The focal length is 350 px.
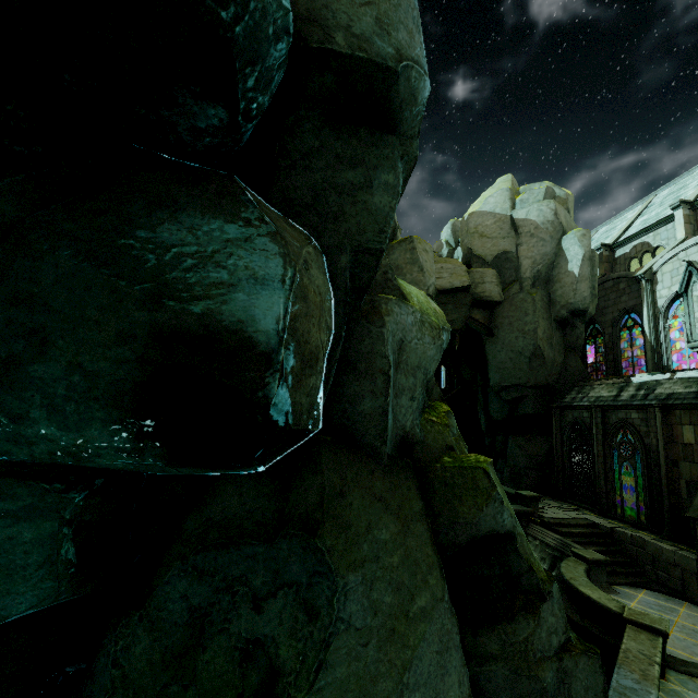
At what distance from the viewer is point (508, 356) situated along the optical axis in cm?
2339

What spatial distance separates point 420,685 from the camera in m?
4.34

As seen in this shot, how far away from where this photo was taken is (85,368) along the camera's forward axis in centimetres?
307

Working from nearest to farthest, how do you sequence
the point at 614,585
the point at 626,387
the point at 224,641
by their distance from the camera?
the point at 224,641 < the point at 614,585 < the point at 626,387

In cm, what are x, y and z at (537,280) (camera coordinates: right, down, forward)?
(1266, -459, 2348)

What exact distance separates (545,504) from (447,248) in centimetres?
2559

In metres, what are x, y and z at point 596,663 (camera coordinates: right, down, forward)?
(4.11, 5.23, 5.80)

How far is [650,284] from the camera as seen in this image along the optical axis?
20.9 meters

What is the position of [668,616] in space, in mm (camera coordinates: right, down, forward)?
(10655, 8943, 11656)

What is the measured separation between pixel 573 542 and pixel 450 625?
13.6 metres

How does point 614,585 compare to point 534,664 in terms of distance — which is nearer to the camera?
point 534,664

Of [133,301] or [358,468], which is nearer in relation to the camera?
[133,301]

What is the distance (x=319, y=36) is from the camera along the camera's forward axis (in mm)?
4027

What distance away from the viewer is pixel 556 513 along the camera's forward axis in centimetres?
1817

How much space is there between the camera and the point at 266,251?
3.51 m

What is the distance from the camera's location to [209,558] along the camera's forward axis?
4.66m

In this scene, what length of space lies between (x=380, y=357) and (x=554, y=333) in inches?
842

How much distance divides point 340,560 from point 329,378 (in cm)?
234

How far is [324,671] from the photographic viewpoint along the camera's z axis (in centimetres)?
396

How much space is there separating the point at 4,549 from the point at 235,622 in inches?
106

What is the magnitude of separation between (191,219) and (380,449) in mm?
4162

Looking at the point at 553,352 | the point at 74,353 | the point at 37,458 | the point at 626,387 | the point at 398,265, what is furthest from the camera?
the point at 553,352

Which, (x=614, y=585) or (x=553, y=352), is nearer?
(x=614, y=585)
